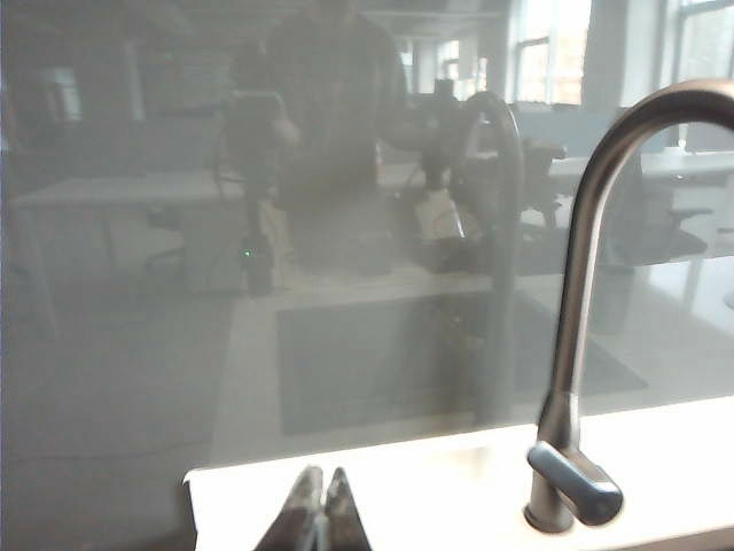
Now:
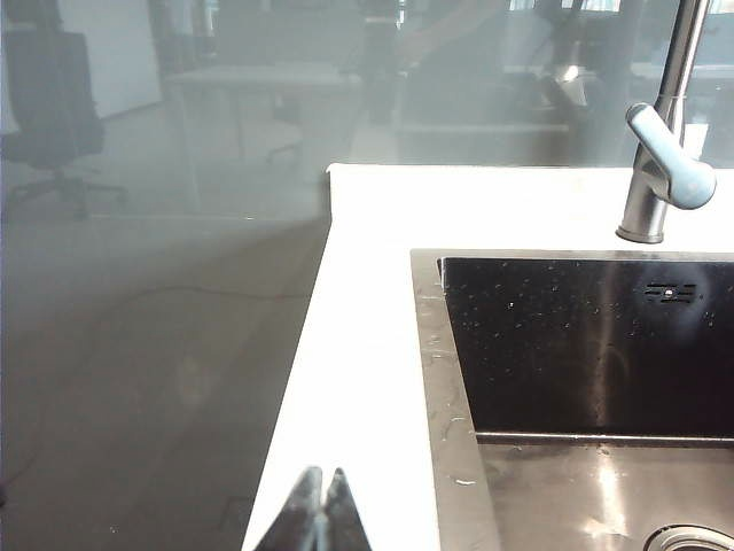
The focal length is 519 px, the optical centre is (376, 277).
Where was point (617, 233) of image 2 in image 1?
[526, 517]
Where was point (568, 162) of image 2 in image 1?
[461, 423]
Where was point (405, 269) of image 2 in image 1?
out of view
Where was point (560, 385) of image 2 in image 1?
out of view
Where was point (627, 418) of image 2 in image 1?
out of view
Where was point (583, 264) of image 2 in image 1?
out of view
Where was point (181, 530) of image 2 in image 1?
out of view
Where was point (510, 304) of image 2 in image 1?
out of view
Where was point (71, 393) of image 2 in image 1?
out of view
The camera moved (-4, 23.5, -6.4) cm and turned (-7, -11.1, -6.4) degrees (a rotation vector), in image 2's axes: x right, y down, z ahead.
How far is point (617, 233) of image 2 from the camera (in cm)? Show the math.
Match in image 1: (526, 517)
Lens distortion: small
With the camera's turn undone = (526, 517) rotated by (7, 11.1, 6.4) degrees = (606, 479)
Disparity in y = 479 - 233 = 246 px
Pixels from centre = 479 - 277 = 202 px
Depth = (focal length * move down - pixels from centre * move ahead) / disparity = (519 * 23.5 - 202 * (-6.4)) / 246 = (12196.5 - (-1292.8)) / 246 = 13489.3 / 246 = 54.8 cm
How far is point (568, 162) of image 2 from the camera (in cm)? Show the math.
Match in image 1: (461, 423)
Lens distortion: small
With the camera's turn undone = (461, 423) rotated by (7, 11.1, 6.4) degrees = (551, 376)
Disparity in y = 376 - 162 = 214 px
Pixels from centre = 376 - 277 = 99 px
Depth = (focal length * move down - pixels from centre * move ahead) / disparity = (519 * 23.5 - 99 * (-6.4)) / 214 = (12196.5 - (-633.6)) / 214 = 12830.1 / 214 = 60.0 cm
